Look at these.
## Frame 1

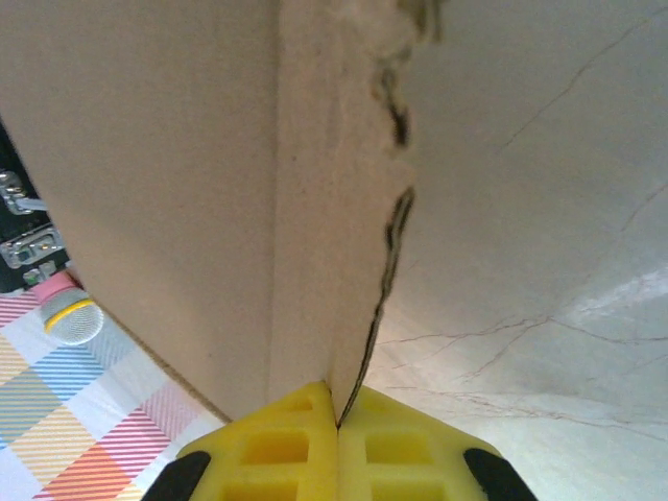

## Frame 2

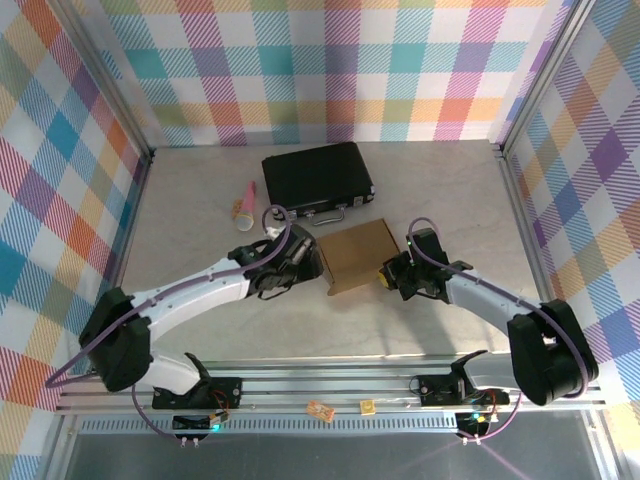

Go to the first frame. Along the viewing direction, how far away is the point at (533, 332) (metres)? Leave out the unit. 0.11
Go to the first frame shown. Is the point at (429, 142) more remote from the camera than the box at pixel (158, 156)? nope
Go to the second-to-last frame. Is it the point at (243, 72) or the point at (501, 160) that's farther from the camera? point at (243, 72)
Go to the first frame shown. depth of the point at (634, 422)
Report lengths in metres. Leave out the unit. 0.11
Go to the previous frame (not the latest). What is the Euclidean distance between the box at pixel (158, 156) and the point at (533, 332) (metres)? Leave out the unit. 0.14
